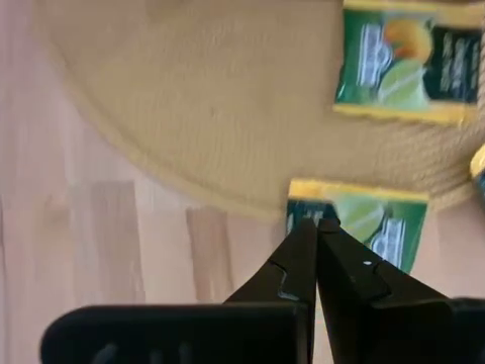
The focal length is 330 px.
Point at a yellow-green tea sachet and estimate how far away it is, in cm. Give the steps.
Location: (413, 40)
Edges: (343, 54), (478, 64)
Size in pixels = √((478 − 343)² + (64 − 54)²) = 135 px
Actual size ≈ 7.4 cm
Depth = focal length × actual size ÷ size in pixels = 330 × 7.4 ÷ 135 = 18.1 cm
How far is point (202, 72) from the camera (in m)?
0.192
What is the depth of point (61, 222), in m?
0.201
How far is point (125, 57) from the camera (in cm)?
19.6
